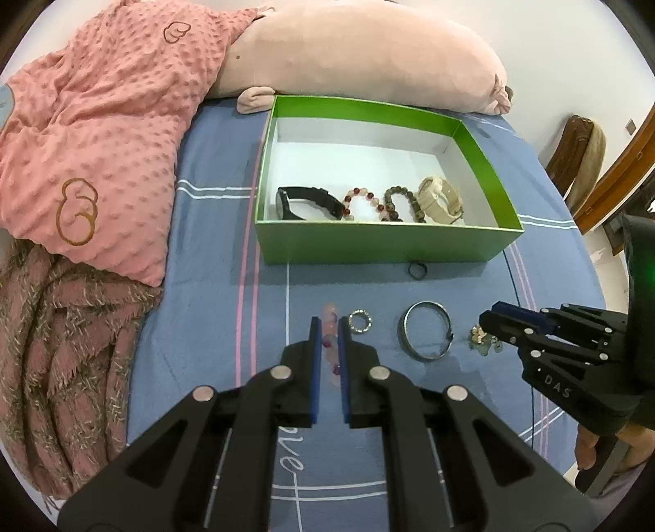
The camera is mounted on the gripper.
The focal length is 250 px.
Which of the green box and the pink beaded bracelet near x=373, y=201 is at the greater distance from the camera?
the green box
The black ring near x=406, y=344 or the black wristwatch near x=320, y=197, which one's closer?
the black ring
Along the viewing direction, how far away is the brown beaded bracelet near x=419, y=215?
28.5 cm
